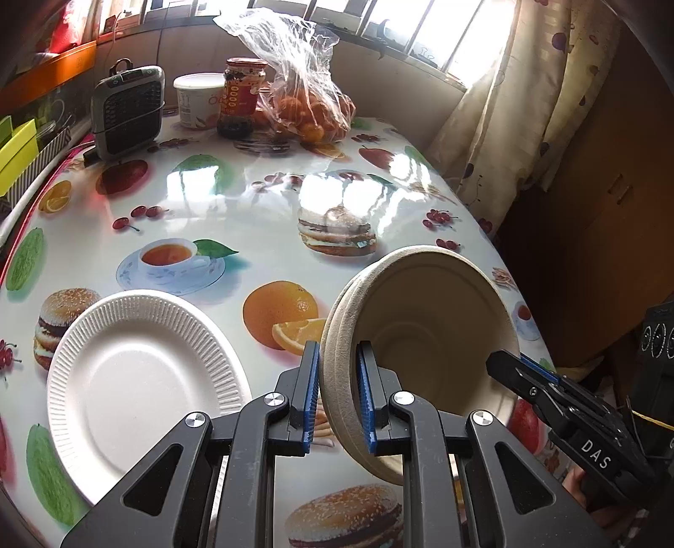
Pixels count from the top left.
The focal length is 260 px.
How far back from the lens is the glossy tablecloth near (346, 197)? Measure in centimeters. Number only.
33.4
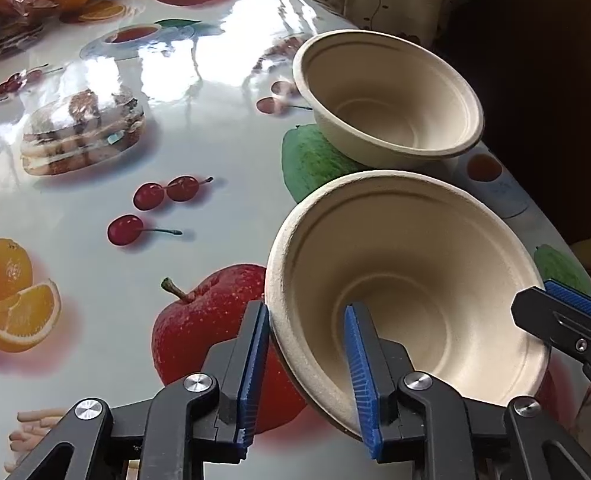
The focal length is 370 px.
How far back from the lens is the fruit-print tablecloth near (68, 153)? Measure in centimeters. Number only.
19.9
